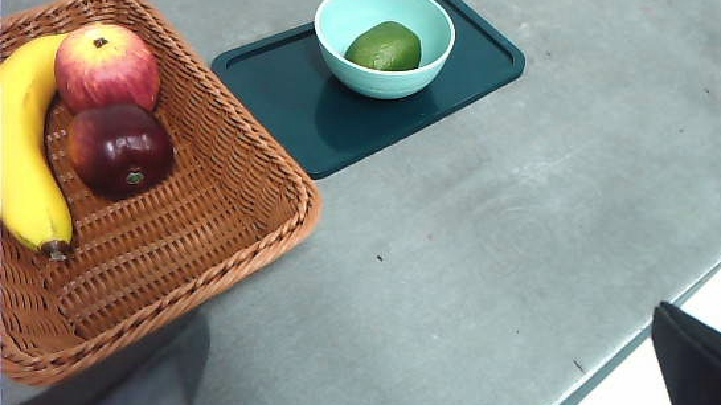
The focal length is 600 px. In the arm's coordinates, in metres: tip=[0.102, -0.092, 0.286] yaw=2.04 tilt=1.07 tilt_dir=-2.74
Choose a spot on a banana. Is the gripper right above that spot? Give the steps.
Banana: pixel (29, 152)
Where the gripper would land: below the image
Gap right in the image ≈ -0.248 m
Gap up in the image ≈ 0.220 m
Image right, in the arm's axes = (cos(yaw), sin(yaw)) = (cos(2.04), sin(2.04)) = (-0.452, 0.892)
Image up, in the arm's axes = (-sin(yaw), cos(yaw)) = (-0.892, -0.452)
Move = gap right × image right + gap up × image up = -0.248 × (-0.452, 0.892) + 0.220 × (-0.892, -0.452) = (-0.084, -0.321) m
Goal = tip + move = (0.102, -0.092) + (-0.084, -0.321) = (0.018, -0.413) m
Distance to move = √((-0.084)² + (-0.321)²) = 0.332 m
Lined up (within 0.02 m)? 0.332 ≥ 0.02, so no
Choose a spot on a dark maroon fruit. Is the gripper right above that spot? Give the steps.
Dark maroon fruit: pixel (121, 150)
Where the gripper would land: below the image
Gap right in the image ≈ -0.185 m
Gap up in the image ≈ 0.218 m
Image right, in the arm's axes = (cos(yaw), sin(yaw)) = (cos(2.04), sin(2.04)) = (-0.452, 0.892)
Image up, in the arm's axes = (-sin(yaw), cos(yaw)) = (-0.892, -0.452)
Move = gap right × image right + gap up × image up = -0.185 × (-0.452, 0.892) + 0.218 × (-0.892, -0.452) = (-0.111, -0.264) m
Goal = tip + move = (0.102, -0.092) + (-0.111, -0.264) = (-0.009, -0.356) m
Distance to move = √((-0.111)² + (-0.264)²) = 0.286 m
Lined up (within 0.02 m)? 0.286 ≥ 0.02, so no
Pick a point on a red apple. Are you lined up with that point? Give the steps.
Red apple: pixel (107, 64)
Where the gripper would land: below the image
Gap right in the image ≈ -0.210 m
Gap up in the image ≈ 0.281 m
Image right, in the arm's axes = (cos(yaw), sin(yaw)) = (cos(2.04), sin(2.04)) = (-0.452, 0.892)
Image up, in the arm's axes = (-sin(yaw), cos(yaw)) = (-0.892, -0.452)
Move = gap right × image right + gap up × image up = -0.210 × (-0.452, 0.892) + 0.281 × (-0.892, -0.452) = (-0.156, -0.314) m
Goal = tip + move = (0.102, -0.092) + (-0.156, -0.314) = (-0.054, -0.406) m
Distance to move = √((-0.156)² + (-0.314)²) = 0.351 m
Lined up (within 0.02 m)? 0.351 ≥ 0.02, so no
